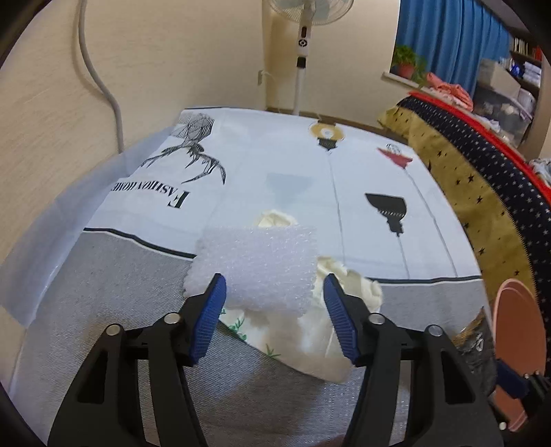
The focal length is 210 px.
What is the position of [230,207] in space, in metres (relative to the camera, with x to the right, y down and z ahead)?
(-0.045, -0.017, 0.210)

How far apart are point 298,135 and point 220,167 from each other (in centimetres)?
15.0

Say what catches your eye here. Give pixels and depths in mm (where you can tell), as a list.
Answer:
- white foam sheet (257, 266)
- wall cable (103, 89)
- standing fan (303, 52): 828 mm
- crumpled cream wrapper (320, 330): 130 mm

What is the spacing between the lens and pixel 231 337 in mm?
123

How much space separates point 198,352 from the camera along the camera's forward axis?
6.5cm

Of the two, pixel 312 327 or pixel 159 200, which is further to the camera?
pixel 159 200

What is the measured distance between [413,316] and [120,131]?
0.39m

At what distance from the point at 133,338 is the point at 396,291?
184 millimetres

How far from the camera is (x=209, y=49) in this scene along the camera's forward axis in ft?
1.21

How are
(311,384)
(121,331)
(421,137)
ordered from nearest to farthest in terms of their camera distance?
1. (121,331)
2. (311,384)
3. (421,137)

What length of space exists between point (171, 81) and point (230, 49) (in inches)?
13.90

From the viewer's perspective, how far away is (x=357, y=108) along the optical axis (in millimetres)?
1201

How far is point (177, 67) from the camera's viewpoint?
0.942 ft

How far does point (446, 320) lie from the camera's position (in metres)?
0.13

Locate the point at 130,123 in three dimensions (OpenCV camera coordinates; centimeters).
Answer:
(-20.9, -14.6, 22.8)

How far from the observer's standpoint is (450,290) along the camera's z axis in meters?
0.15

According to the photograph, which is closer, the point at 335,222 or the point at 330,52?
the point at 335,222

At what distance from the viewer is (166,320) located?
7.0cm
